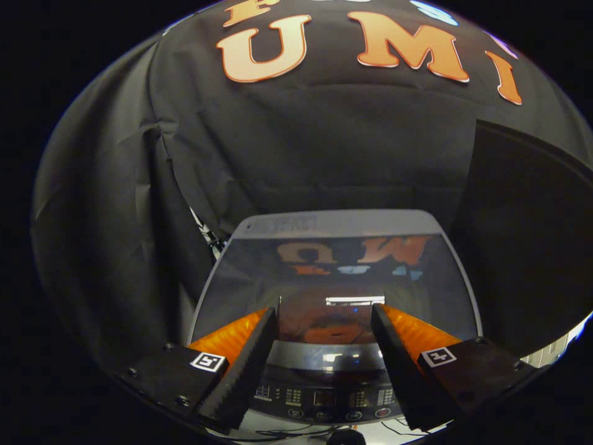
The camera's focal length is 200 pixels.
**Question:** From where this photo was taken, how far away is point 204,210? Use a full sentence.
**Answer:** The distance between the lens and point 204,210 is 77.7 cm.

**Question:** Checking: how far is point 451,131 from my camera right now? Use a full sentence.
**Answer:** From the viewpoint of this photo, point 451,131 is 42.7 cm away.

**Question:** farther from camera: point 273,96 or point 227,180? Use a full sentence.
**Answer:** Seen from the camera, of point 273,96 and point 227,180 the further one is point 227,180.

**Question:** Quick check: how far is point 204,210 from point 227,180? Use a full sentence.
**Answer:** Between point 204,210 and point 227,180, the distance is 17.7 cm.

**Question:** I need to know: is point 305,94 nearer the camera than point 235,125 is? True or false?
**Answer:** True

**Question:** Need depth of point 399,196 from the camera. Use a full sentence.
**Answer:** The distance from the camera to point 399,196 is 62.3 cm.

